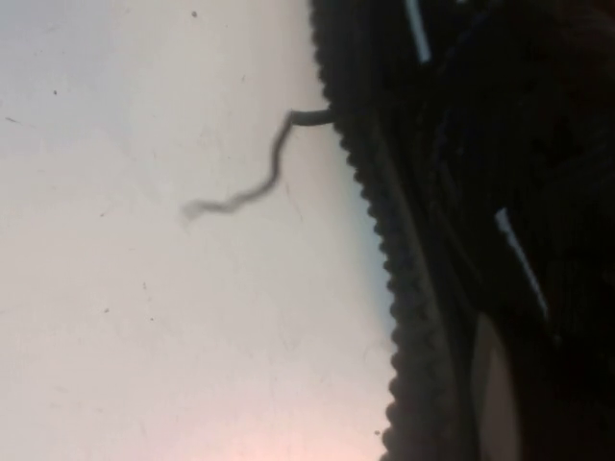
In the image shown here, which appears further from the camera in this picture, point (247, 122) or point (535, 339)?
point (247, 122)

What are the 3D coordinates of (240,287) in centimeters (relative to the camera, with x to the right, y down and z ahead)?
(-3.8, 3.3, 37.1)

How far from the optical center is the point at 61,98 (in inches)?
12.80

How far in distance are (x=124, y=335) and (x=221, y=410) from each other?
0.078 m

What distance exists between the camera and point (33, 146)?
0.318m

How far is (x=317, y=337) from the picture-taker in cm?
39.5

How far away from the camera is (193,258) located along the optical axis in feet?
1.175

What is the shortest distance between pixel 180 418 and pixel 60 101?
0.647ft

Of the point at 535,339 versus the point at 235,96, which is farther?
the point at 235,96

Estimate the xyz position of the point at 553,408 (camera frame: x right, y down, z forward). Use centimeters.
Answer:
(3.5, 2.4, 8.1)

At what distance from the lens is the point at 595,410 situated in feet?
0.274

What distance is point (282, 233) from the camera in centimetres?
38.6

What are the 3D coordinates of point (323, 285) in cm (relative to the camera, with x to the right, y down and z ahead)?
(1.7, 3.4, 39.9)

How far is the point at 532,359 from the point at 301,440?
318mm

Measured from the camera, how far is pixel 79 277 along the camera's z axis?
0.327m

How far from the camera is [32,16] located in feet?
1.049

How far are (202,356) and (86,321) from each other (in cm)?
7.3

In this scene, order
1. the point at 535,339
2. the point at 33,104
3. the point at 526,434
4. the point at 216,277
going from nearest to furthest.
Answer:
the point at 526,434, the point at 535,339, the point at 33,104, the point at 216,277

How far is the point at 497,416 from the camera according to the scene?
3.09 inches

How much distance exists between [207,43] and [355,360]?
234 millimetres

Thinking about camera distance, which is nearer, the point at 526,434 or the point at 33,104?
the point at 526,434

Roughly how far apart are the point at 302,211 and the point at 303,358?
0.100 meters

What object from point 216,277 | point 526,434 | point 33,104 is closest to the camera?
point 526,434
